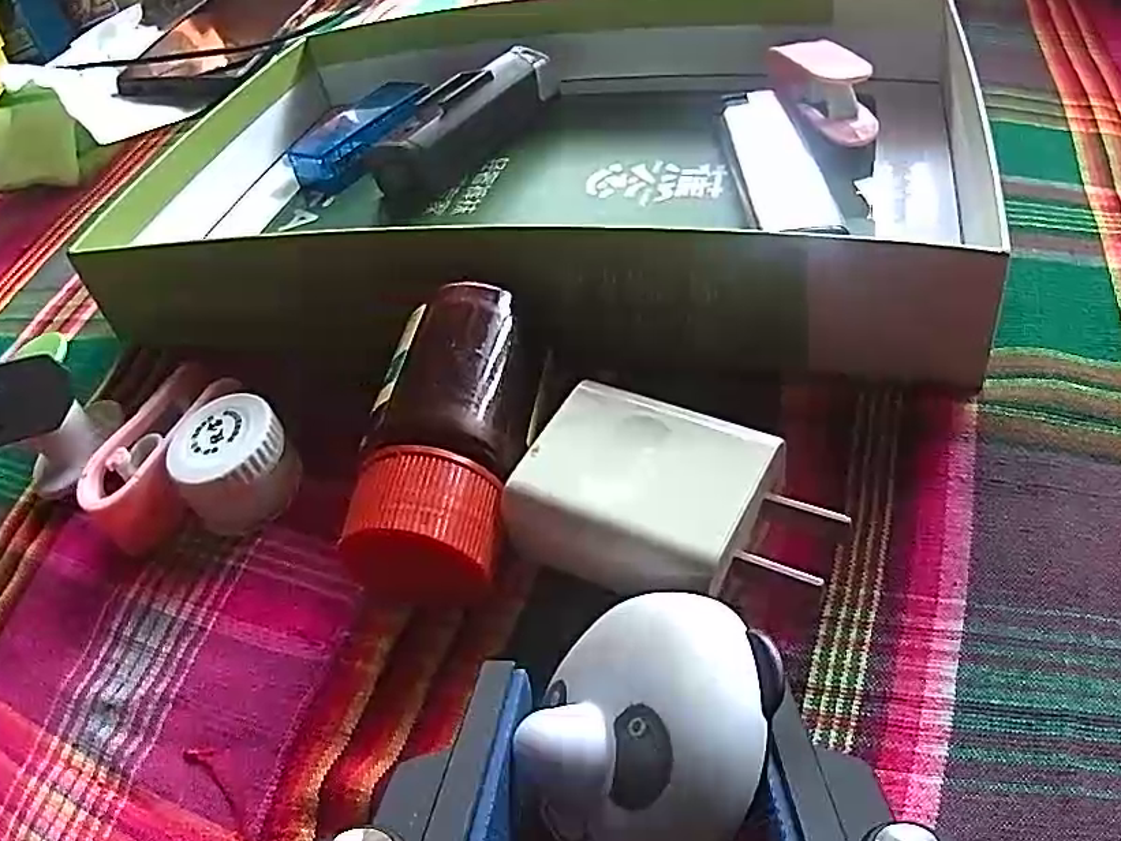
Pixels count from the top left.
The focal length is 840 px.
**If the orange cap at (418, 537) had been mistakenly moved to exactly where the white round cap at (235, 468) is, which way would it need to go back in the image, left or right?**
Right

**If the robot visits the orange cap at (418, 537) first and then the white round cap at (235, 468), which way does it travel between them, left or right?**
Left

